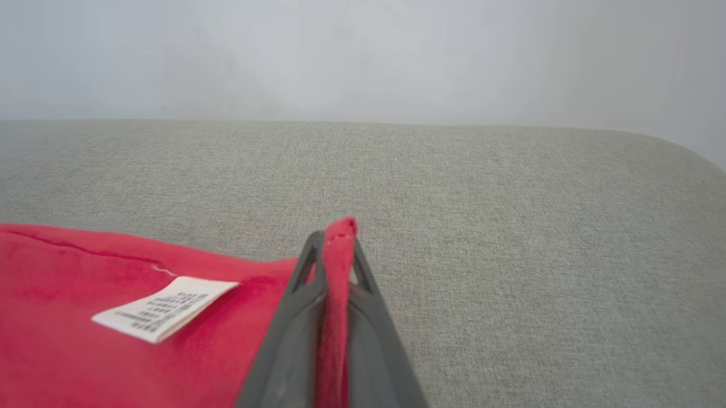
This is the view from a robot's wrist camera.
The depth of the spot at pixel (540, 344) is 15.0 cm.
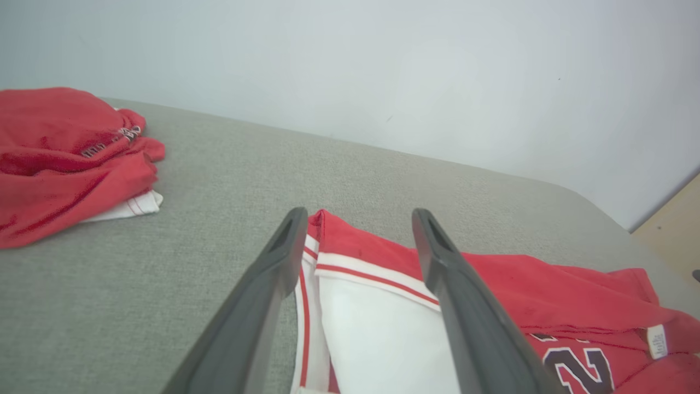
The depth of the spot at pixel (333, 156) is 36.7 cm.
